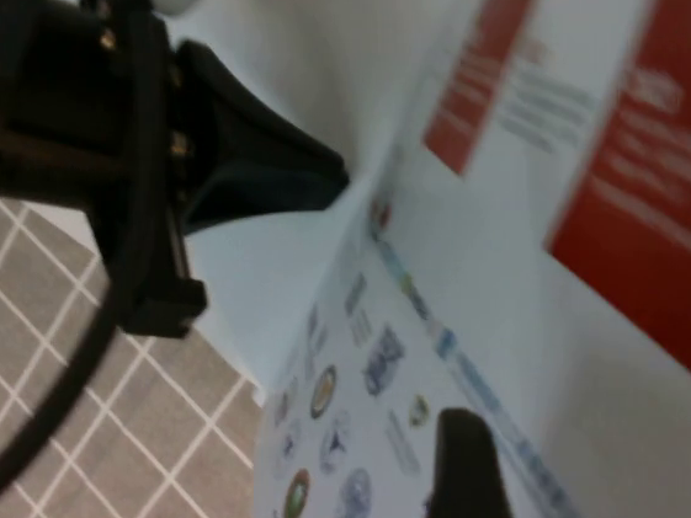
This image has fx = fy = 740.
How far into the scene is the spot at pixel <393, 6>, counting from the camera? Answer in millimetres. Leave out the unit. 278
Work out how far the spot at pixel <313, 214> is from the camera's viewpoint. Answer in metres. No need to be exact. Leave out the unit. 0.31
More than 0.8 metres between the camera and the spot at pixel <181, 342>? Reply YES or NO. NO
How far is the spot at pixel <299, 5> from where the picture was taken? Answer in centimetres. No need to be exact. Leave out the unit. 30
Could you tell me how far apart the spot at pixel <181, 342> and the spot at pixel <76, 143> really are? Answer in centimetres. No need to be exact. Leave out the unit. 16
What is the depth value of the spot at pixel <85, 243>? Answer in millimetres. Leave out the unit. 364
